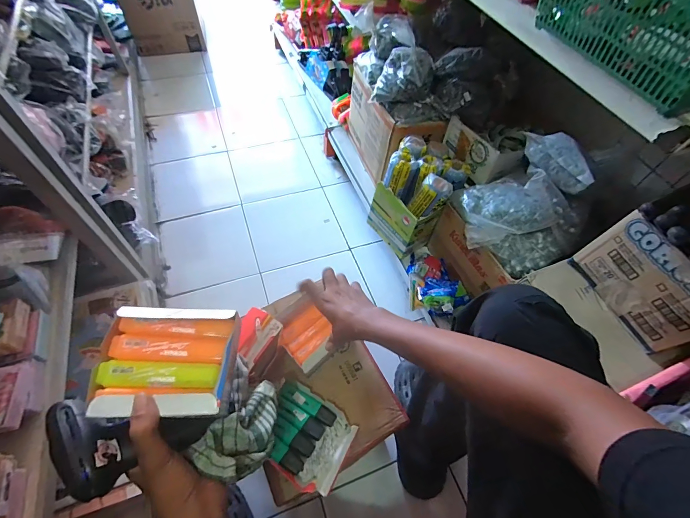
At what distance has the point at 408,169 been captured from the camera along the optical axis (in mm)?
786

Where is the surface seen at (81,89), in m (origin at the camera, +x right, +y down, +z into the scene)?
(-0.638, -0.412, 0.809)

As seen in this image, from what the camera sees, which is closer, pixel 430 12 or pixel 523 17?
pixel 523 17

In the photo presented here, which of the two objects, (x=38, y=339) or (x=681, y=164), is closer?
(x=38, y=339)

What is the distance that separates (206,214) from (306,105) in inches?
26.16

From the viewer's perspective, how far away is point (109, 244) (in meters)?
0.721

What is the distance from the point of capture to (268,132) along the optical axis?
4.502 feet

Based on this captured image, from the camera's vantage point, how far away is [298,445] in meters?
0.524

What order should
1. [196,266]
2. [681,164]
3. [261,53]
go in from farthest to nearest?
[261,53] → [196,266] → [681,164]

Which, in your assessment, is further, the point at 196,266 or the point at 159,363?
the point at 196,266

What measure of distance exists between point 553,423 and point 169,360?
36.4cm

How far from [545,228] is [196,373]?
721mm

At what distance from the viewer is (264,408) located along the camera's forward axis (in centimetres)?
41.5

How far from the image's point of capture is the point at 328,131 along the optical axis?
1200mm

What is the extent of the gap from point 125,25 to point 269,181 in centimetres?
104.0

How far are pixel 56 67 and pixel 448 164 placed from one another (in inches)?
36.78

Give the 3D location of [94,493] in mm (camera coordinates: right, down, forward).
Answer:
(-220, 206, 294)

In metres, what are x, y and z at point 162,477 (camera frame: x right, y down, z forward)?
(-0.162, 0.194, 0.297)

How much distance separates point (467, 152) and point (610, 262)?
41.7 cm

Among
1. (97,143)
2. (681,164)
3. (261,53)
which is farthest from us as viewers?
(261,53)

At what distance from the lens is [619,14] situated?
336 mm

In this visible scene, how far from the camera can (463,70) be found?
813 mm

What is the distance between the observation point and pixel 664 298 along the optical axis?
0.494 meters
